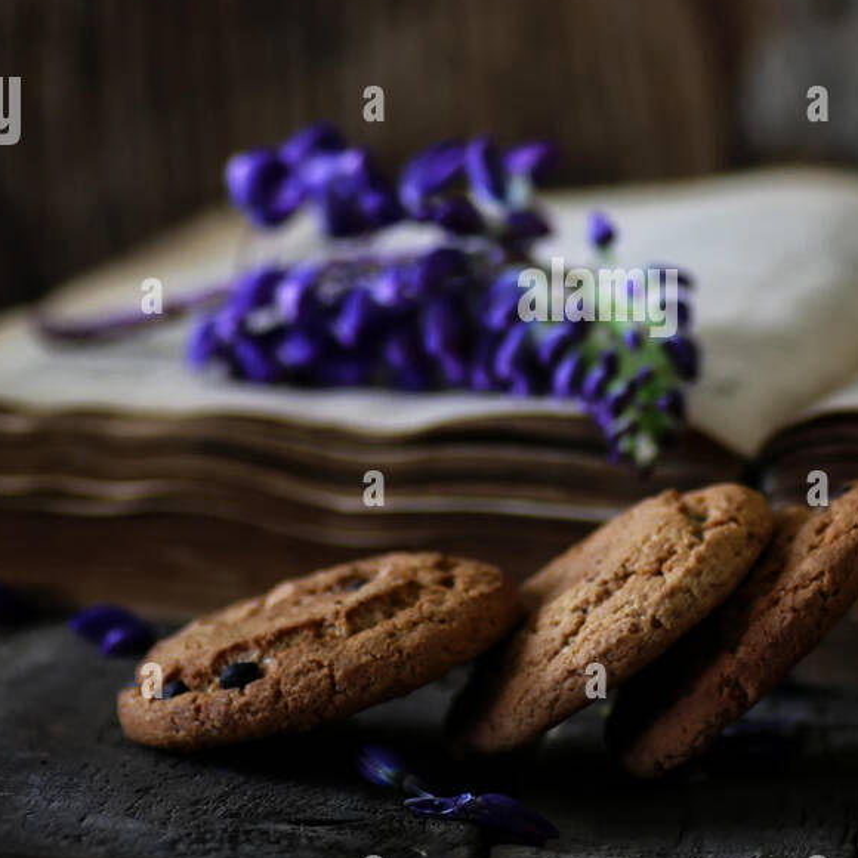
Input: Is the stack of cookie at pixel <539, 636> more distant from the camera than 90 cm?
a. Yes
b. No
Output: b
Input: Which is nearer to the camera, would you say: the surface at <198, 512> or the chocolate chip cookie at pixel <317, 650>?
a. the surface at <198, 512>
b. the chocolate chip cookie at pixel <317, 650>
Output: b
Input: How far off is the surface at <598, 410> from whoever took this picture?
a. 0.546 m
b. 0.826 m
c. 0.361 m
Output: a
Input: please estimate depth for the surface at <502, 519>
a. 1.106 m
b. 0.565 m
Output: b
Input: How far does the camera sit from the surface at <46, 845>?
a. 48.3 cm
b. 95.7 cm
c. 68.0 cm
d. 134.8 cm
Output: a
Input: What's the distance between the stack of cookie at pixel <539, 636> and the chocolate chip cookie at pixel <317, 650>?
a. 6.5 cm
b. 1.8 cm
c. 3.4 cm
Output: c
